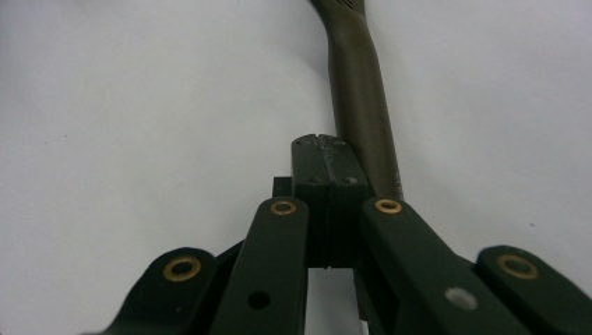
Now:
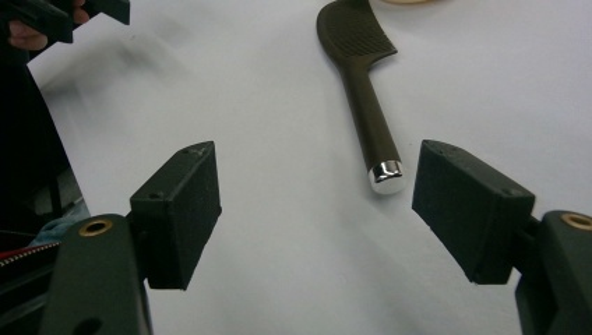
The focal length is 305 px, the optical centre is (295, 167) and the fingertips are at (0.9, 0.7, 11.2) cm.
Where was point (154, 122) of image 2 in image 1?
[71, 91]
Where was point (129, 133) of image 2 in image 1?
[33, 107]
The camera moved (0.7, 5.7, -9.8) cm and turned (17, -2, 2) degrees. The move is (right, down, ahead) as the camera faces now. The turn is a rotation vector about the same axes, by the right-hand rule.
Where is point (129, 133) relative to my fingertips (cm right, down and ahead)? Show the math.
Same point in image 1: (33, 107)
Lens distortion: small
Without the rotation = (33, 107) rotated by (-17, 2, -2) degrees = (53, 207)
Shift in x = 53 - 129 = -76 px
Pixels from centre = 53 - 295 = -242 px
Depth = (focal length * move right - pixels from centre * move ahead) / shift = (305 * 0.7 - (-242) * (-9.8)) / (-76) = (213.5 - 2371.6) / (-76) = -2158.1 / (-76) = 28.4 cm
Right of the camera = (x - centre x) * depth / focal length = (129 - 295) * 28.4 / 305 = -15.5 cm
Down from the camera = (y - centre y) * depth / focal length = (133 - 167) * 28.4 / 305 = -3.2 cm
Offset = (right, down, depth) - fingertips = (-15.5, -3.2, 28.4) - (0.9, 0.7, 11.2) = (-16.4, -3.9, 17.2) cm
Between the fingers? no
